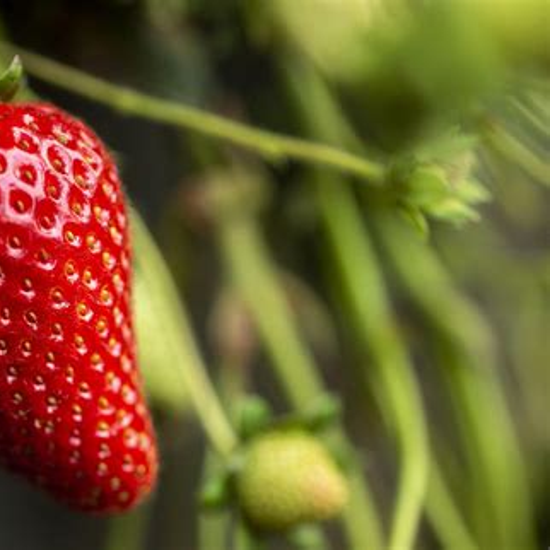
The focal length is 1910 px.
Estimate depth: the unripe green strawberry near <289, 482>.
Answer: 23 centimetres
